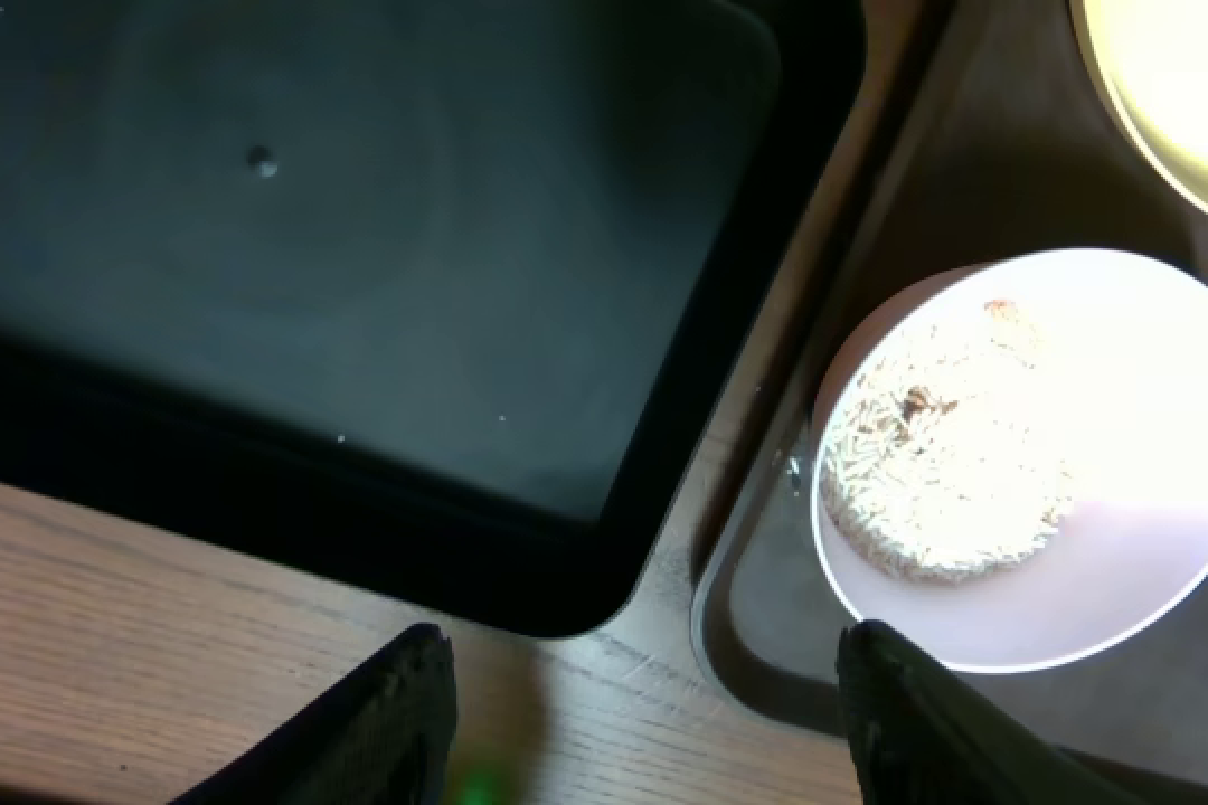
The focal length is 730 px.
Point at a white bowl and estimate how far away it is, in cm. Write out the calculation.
Location: (1159, 367)
Edges: (1002, 265), (1080, 655)
Apparent size = sqrt((1080 - 1002)^2 + (655 - 265)^2) = 398 px
Physical size ≈ 11.5 cm
Distance from the camera = focal length * physical size / apparent size = 730 * 11.5 / 398 = 21.1 cm
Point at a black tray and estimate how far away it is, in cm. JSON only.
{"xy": [363, 361], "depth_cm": 21.9}
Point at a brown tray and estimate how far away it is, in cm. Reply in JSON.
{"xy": [1016, 177], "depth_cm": 20.8}
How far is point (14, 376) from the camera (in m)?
0.215
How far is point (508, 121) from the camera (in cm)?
19.8
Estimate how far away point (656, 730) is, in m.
0.271
